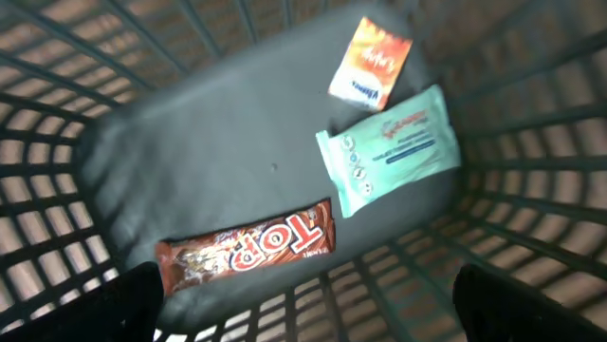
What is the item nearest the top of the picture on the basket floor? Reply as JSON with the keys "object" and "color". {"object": "small packet", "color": "orange and white"}
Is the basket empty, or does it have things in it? It has things in it
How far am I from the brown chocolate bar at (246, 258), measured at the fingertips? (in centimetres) about 20.6 cm
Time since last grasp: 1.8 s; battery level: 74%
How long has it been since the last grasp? It has been 1.8 s since the last grasp.
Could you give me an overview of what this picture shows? The view looks down into a dark plastic basket with slotted sides. A few small packaged items lie spread out on its flat bottom, and the blurry dark shapes in the lower corners look like parts of the gripper.
